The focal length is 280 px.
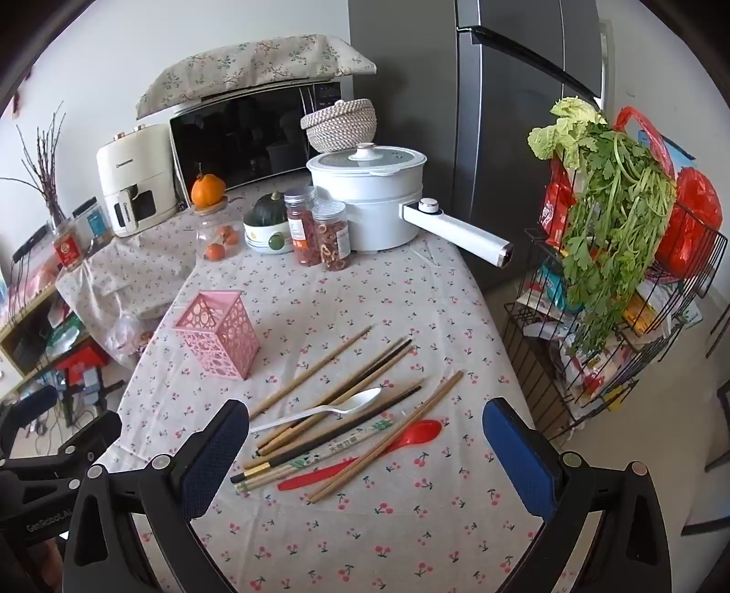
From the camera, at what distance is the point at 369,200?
455 mm

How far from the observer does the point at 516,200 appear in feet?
2.245

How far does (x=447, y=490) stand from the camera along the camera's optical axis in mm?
234

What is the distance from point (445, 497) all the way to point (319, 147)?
66.0 centimetres

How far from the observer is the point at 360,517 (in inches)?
8.69

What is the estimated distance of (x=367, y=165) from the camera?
0.452 m

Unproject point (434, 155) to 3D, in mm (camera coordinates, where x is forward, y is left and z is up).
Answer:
(634, -176, 437)

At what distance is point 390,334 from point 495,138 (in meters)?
0.532

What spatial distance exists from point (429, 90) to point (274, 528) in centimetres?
88.4

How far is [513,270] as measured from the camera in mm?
900

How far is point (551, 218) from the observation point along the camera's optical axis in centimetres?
36.9

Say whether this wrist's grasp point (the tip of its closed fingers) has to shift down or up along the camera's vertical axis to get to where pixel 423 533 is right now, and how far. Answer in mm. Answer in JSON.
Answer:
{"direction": "down", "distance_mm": 160}

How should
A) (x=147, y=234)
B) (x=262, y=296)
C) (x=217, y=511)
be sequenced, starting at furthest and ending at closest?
(x=147, y=234) → (x=262, y=296) → (x=217, y=511)

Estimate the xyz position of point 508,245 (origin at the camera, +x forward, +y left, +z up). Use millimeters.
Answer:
(368, -208, 112)

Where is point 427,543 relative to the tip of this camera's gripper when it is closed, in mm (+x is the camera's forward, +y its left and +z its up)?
(67, -54, -168)

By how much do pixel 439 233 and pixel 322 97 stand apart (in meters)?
0.500

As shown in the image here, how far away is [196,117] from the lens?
1.426ft

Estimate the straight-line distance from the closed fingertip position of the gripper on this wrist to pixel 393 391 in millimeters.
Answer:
211

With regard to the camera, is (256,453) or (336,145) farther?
(336,145)

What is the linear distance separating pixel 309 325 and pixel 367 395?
0.159 metres

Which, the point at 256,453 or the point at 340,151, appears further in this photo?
the point at 340,151

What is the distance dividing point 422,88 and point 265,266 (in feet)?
1.988

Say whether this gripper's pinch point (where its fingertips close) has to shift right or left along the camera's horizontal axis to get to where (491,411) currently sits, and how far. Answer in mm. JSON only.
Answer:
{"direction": "right", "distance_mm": 47}

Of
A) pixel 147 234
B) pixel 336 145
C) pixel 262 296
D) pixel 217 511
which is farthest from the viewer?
pixel 147 234

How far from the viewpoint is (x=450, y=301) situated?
43.9 centimetres

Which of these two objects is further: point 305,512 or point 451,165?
point 451,165

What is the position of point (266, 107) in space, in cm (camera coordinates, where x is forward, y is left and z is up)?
(50.9, 24.8, 52.3)
